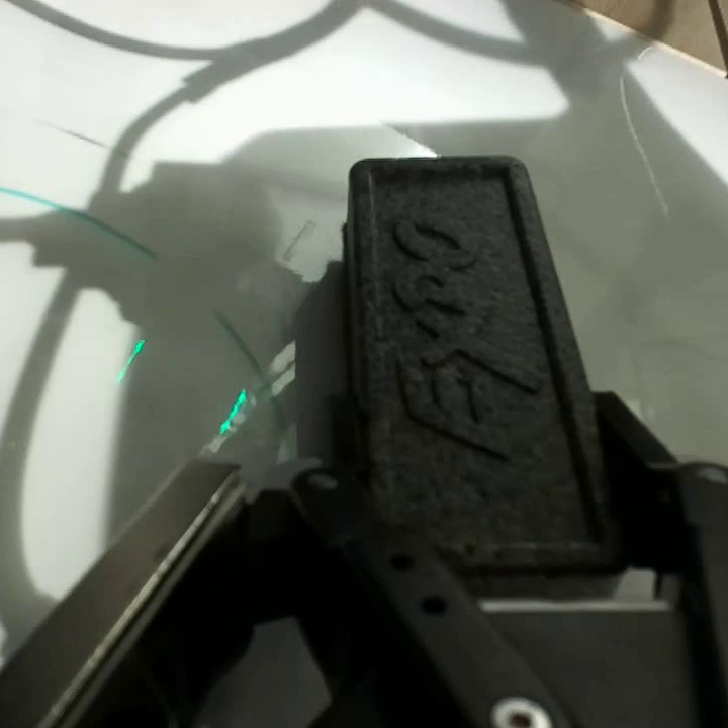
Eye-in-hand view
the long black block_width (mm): 51
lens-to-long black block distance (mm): 170
